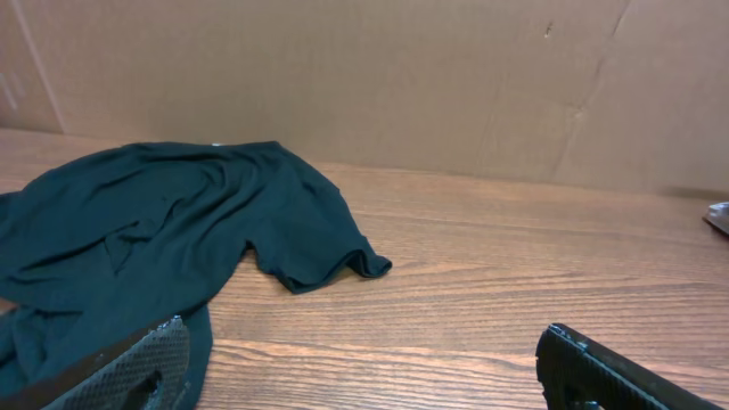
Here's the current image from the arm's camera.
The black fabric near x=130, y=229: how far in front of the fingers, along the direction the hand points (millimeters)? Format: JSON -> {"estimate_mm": 247}
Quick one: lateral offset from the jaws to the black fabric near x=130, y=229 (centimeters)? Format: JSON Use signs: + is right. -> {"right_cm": -23.5}
